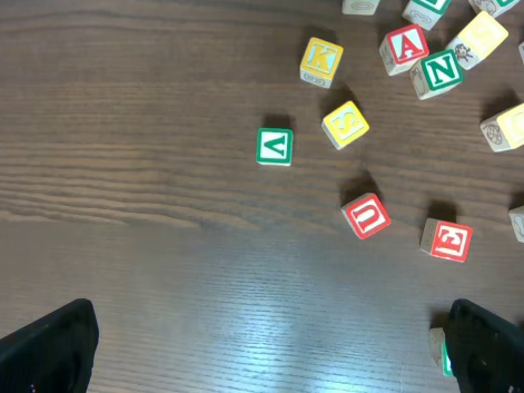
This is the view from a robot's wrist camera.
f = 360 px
Under 70 centimetres from my fingertips to the yellow block located at (483, 35)? True or false?
True.
Distance from the jaw tips to the yellow-faced cube located at (323, 53) along the approach axis?
26 centimetres.
From the tips of the fingers, how far forward along the approach axis is the green block located at (276, 138)?
24 centimetres.
From the hand camera, give the yellow-faced cube located at (323, 53)'s vertical offset from the gripper centerline.
Up by 4 centimetres.
sideways offset the yellow-faced cube located at (323, 53) vs gripper
Right by 5 centimetres.
